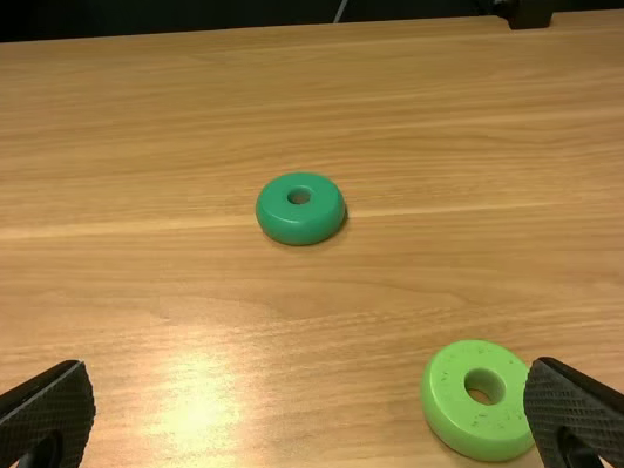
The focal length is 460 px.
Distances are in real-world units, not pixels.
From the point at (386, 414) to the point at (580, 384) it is 0.152 m.
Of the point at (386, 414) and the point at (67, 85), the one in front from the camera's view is the point at (386, 414).
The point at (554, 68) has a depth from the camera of 0.459 m.
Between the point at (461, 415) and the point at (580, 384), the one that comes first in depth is the point at (580, 384).
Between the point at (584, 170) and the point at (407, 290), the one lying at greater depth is the point at (584, 170).
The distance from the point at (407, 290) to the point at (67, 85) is 0.413 m.
